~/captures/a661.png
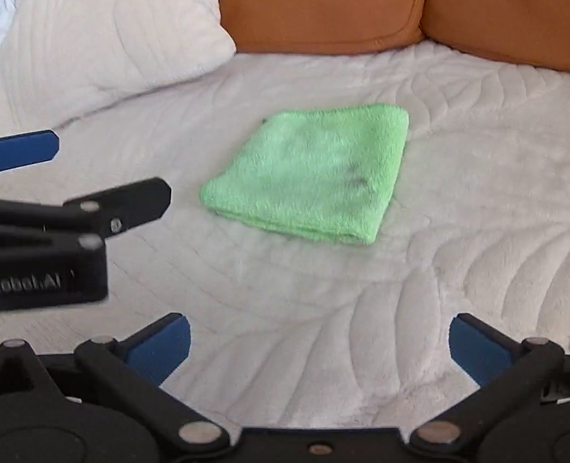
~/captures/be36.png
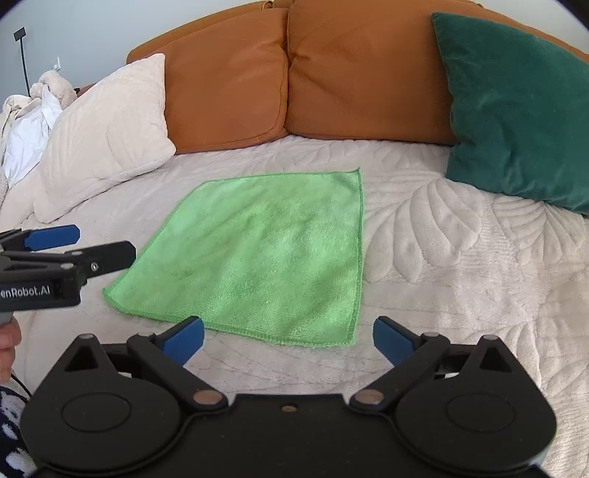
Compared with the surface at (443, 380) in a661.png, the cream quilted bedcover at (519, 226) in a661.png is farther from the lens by 4.9 centimeters.
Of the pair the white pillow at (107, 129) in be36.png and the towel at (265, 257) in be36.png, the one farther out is the white pillow.
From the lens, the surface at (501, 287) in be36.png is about 18.4 centimeters away.
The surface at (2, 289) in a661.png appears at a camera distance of 9.3 centimeters.
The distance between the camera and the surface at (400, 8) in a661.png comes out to 41.1 centimeters.
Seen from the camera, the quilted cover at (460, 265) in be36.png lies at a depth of 21.0 centimeters.
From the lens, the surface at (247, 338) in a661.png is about 22.3 centimeters away.
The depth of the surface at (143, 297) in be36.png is 24.1 centimeters.
